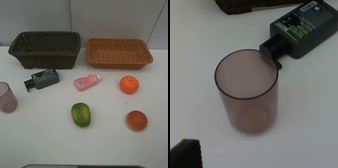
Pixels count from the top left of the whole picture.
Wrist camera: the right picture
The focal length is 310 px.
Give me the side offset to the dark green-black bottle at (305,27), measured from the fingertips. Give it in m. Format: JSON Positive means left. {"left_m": -0.026}
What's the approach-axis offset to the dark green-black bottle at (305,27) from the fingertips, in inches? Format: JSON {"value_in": 13.6}
